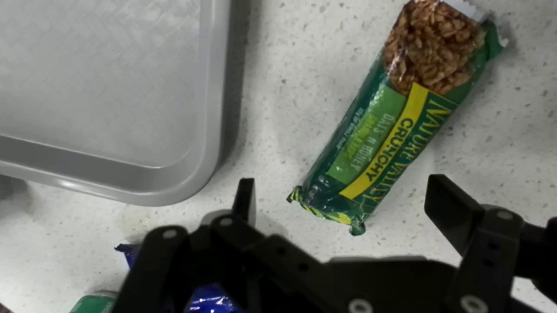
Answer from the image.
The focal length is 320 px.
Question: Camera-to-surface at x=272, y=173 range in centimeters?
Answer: 19.7 centimeters

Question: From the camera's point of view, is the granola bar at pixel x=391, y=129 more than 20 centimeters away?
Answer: no

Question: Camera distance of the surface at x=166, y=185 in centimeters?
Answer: 19.5 centimeters

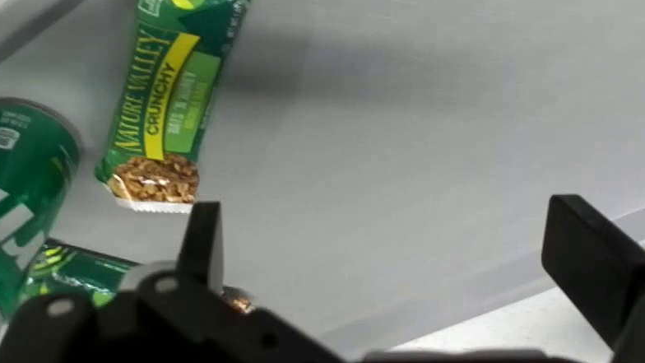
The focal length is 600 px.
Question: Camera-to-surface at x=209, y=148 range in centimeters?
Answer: 30.0 centimeters

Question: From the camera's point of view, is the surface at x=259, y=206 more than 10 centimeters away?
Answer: yes

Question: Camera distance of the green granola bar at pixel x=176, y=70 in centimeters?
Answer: 24.2 centimeters

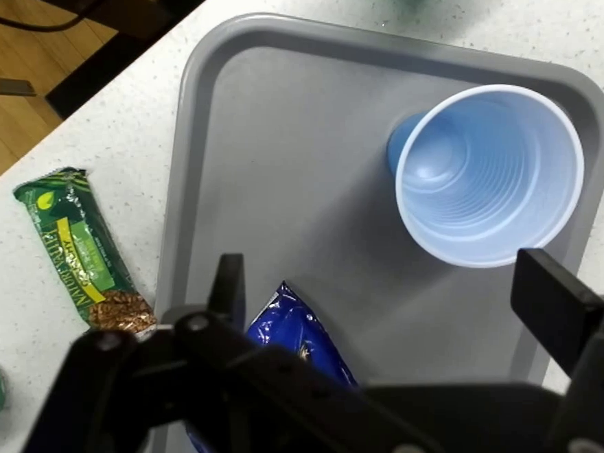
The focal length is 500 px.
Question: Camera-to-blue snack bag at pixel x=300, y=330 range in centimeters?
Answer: 37.4 centimeters

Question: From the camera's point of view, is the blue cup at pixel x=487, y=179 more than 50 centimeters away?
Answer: no

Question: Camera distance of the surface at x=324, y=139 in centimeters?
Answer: 36.3 centimeters

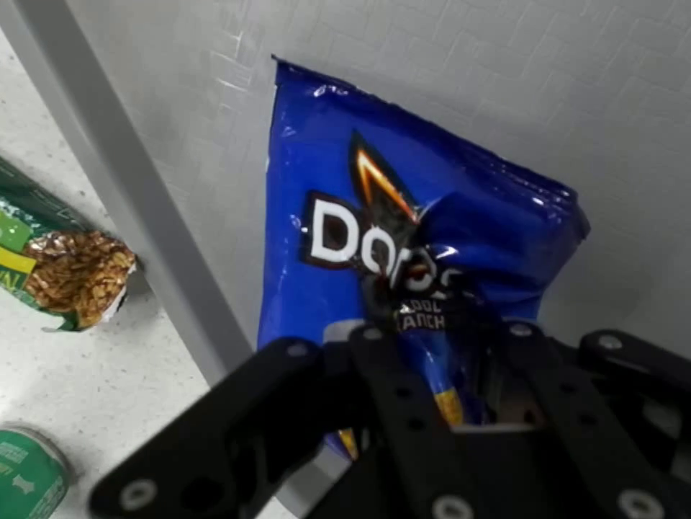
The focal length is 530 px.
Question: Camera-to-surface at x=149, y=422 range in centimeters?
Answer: 27.2 centimeters

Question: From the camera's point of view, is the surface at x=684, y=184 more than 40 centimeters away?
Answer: no

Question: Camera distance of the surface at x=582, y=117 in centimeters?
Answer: 18.8 centimeters

